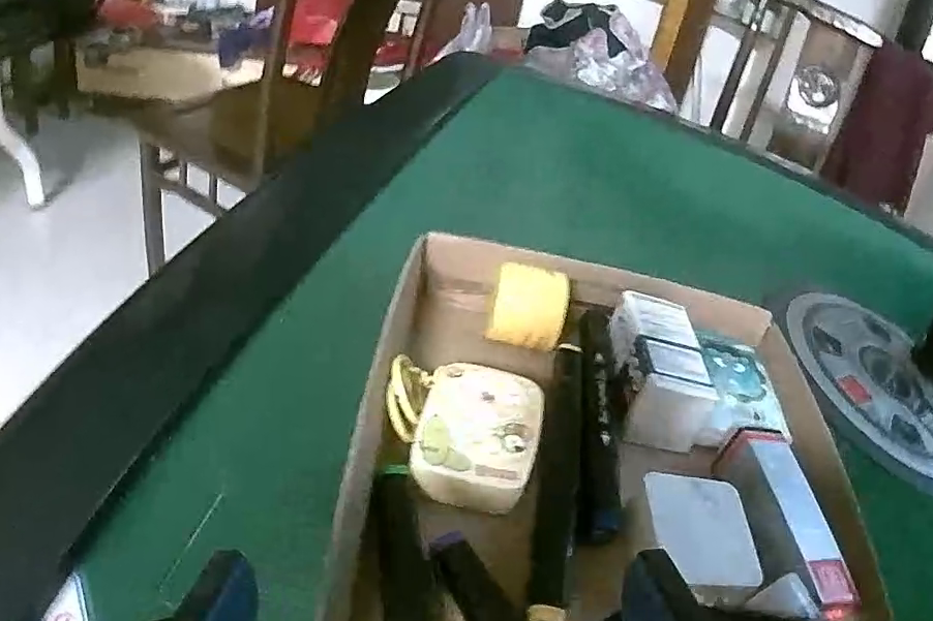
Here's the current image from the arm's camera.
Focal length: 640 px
1. In camera terms, the target is the red-ended carton at <793, 516>: what left/right, up/down and forward/back move should the cream case at <478, 435> make to get there? (in centimeters) Use signs: + is right and down and forward. Return JSON.
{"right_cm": 12.6, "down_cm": 3.3, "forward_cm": -1.2}
2. Would you say the cream case at <478, 435> is wider than 3 cm? Return JSON.
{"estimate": true}
3. Keeping the grey disc at <884, 403> where it is, which way must the yellow tape roll at <532, 304> be moved to reach it, right or left? Return JSON.
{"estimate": "right"}
4. The yellow tape roll at <532, 304> doesn't move. Which direction in the frame, up or down, does the cream case at <478, 435> have to travel to reach it? Return JSON.
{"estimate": "up"}
5. would the grey disc at <884, 403> travel farther from the camera or closer to it on its way to the cardboard box at <341, 516>? Return JSON.
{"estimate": "closer"}
